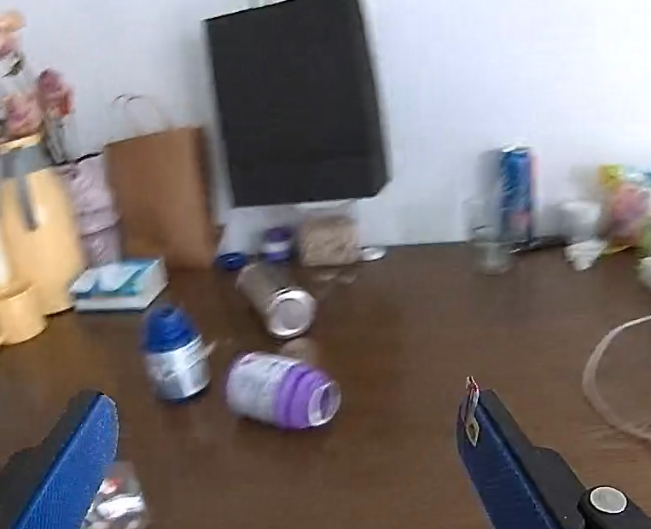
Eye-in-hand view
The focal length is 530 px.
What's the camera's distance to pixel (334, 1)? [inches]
Approximately 27.8 inches
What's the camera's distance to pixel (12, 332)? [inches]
Approximately 28.1 inches
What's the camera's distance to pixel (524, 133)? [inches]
Approximately 33.6 inches
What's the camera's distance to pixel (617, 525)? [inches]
Approximately 2.6 inches
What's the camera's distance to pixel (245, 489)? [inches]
Approximately 16.3 inches
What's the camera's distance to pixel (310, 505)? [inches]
Approximately 15.4 inches
